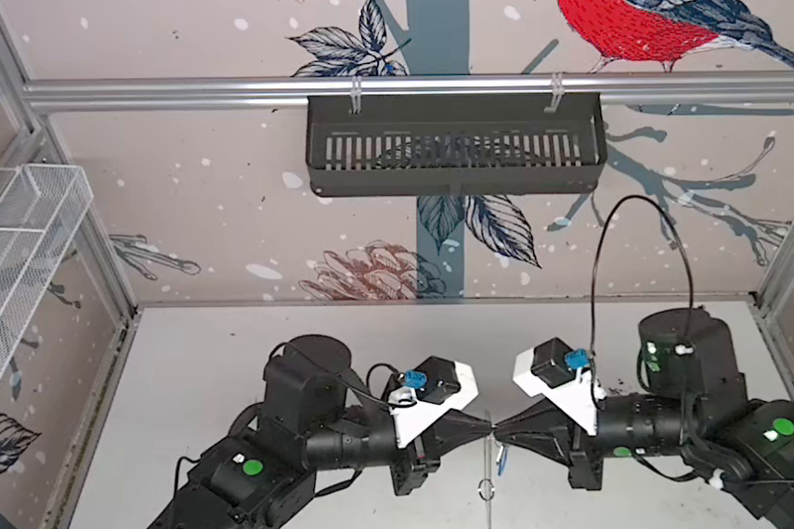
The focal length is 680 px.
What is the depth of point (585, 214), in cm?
116.3
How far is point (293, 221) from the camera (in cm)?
117.4
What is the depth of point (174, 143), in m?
1.06
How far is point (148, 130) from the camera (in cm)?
104.0
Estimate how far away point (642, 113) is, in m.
1.02
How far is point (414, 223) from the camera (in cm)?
117.9
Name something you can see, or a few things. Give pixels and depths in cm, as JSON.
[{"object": "black hanging wire basket", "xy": [396, 149], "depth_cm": 109.9}, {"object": "horizontal aluminium frame bar", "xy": [688, 90], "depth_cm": 97.2}]
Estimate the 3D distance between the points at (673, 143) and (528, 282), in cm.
34.6
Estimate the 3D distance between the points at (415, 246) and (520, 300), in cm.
23.2
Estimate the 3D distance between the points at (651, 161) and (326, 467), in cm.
78.0
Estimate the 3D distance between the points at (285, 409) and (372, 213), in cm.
69.0
